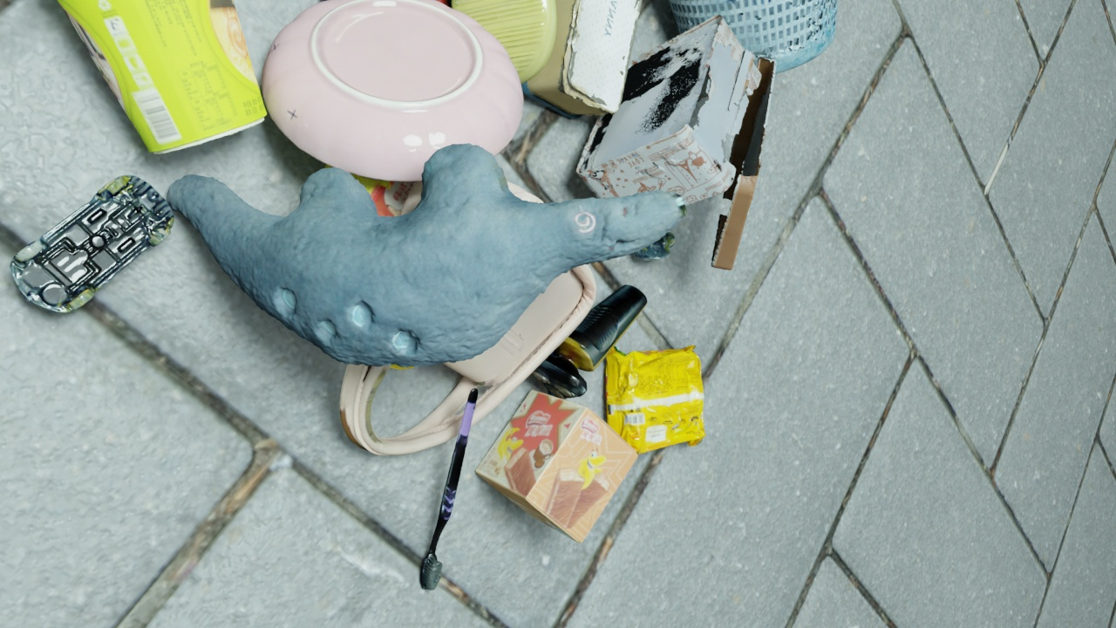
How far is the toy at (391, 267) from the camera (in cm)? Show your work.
Edges: (211, 254), (682, 202)
True size across the line of sight ≈ 30.4 cm
Size in the image = sqrt((682 - 211)^2 + (254 - 202)^2) = 474 px
Focal length ≈ 800 px
Distance = focal length * true size / size in the image = 800 * 30.4 / 474 = 51.3 cm
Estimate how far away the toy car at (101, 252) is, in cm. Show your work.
Edges: (25, 299), (161, 195)
True size across the line of sight ≈ 11.2 cm
Size in the image = sqrt((161 - 25)^2 + (299 - 195)^2) = 171 px
Distance = focal length * true size / size in the image = 800 * 11.2 / 171 = 52.4 cm
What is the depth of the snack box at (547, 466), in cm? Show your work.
Edges: (506, 424), (612, 497)
True size across the line of sight ≈ 11.5 cm
Size in the image = sqrt((612 - 506)^2 + (497 - 424)^2) = 129 px
Distance = focal length * true size / size in the image = 800 * 11.5 / 129 = 71.3 cm
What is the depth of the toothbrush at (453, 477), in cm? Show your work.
Edges: (471, 390), (429, 590)
True size across the line of sight ≈ 17.0 cm
Size in the image = sqrt((471 - 429)^2 + (590 - 390)^2) = 204 px
Distance = focal length * true size / size in the image = 800 * 17.0 / 204 = 66.7 cm
